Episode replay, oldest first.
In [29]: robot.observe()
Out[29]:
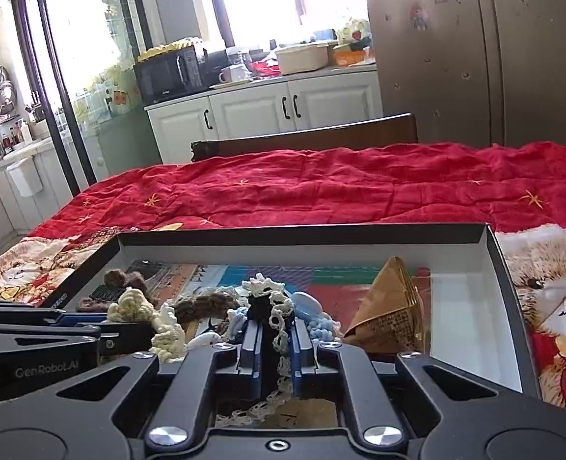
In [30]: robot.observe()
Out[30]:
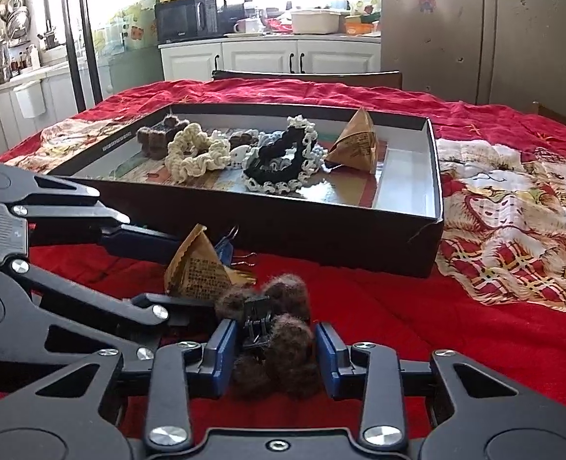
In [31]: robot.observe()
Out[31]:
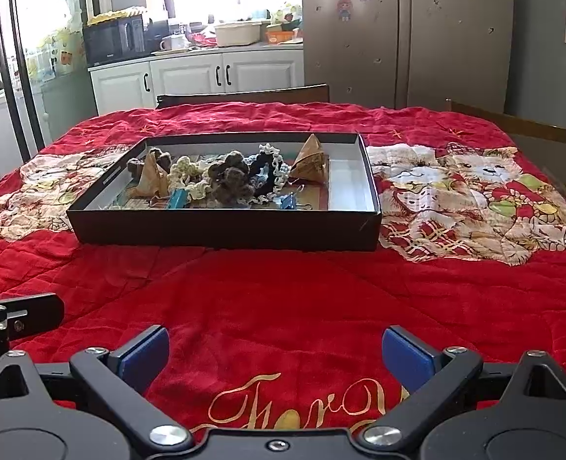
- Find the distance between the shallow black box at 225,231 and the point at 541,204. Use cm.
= 39
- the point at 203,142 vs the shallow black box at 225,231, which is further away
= point at 203,142
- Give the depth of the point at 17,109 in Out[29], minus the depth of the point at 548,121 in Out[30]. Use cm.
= 247
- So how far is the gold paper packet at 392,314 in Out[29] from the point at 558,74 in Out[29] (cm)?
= 129
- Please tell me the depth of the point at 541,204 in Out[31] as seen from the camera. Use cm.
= 39
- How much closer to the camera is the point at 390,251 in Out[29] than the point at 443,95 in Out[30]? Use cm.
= 101
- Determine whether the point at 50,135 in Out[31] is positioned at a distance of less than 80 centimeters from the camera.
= No
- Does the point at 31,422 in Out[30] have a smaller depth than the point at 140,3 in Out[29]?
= Yes
